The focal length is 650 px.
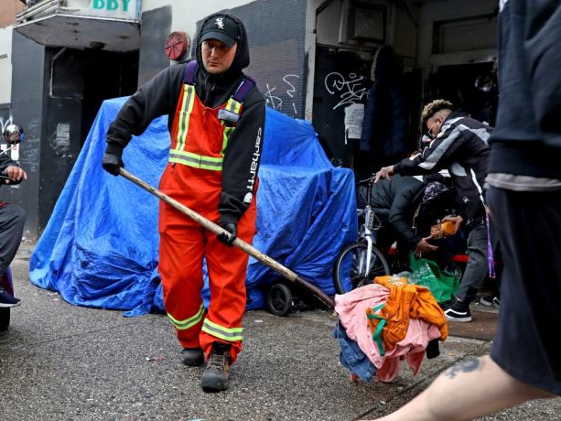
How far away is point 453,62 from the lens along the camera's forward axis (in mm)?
7099

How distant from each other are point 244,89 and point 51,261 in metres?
3.07

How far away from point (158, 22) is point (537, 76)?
24.8ft

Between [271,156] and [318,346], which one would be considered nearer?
[318,346]

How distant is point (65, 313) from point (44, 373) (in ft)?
4.83

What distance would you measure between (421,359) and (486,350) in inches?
45.7

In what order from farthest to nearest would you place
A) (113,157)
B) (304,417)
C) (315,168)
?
(315,168)
(113,157)
(304,417)

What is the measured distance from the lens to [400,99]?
6.96 metres

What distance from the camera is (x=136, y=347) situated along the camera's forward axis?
3.87m

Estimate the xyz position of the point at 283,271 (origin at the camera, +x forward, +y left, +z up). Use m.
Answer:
(3.46, -0.01, -0.32)

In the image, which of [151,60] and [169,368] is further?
[151,60]

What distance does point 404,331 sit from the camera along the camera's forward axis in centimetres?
293

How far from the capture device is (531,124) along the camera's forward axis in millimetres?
1333

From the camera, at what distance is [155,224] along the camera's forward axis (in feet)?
17.0

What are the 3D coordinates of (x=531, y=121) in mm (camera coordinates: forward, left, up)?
(1335, -504, 179)

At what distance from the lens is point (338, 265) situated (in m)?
5.28

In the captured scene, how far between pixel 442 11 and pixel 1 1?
780 cm

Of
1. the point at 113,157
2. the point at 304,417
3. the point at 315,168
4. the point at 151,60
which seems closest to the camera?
the point at 304,417

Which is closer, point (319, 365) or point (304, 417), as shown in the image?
point (304, 417)

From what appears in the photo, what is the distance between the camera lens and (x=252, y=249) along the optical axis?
327 cm

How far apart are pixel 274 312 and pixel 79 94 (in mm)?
6652

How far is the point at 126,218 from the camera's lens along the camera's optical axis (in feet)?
17.3

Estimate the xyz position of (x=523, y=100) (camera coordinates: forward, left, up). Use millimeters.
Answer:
(1372, -501, 228)
